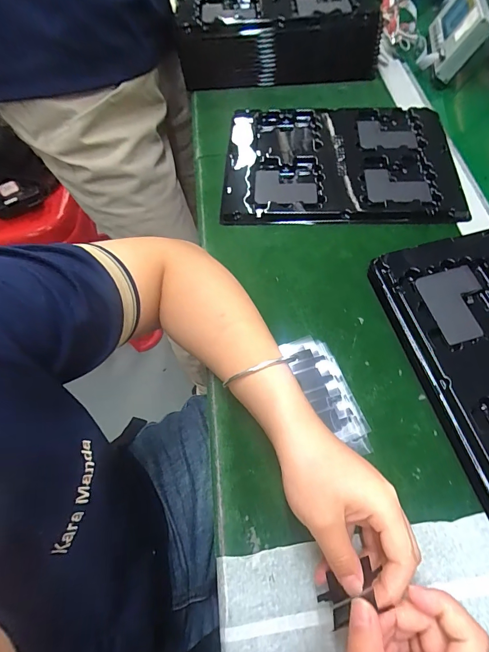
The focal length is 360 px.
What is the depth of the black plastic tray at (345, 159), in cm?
47.6
